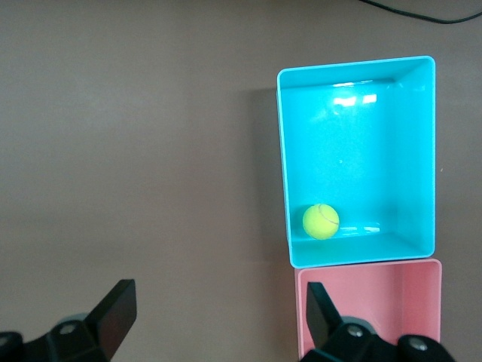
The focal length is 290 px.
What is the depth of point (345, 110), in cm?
54.4
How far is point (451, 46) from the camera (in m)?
0.526
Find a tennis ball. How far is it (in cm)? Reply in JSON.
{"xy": [320, 218], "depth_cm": 52.0}
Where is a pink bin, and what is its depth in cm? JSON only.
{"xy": [394, 294], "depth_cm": 59.1}
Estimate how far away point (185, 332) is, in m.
0.607
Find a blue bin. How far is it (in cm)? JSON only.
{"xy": [357, 121], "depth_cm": 54.7}
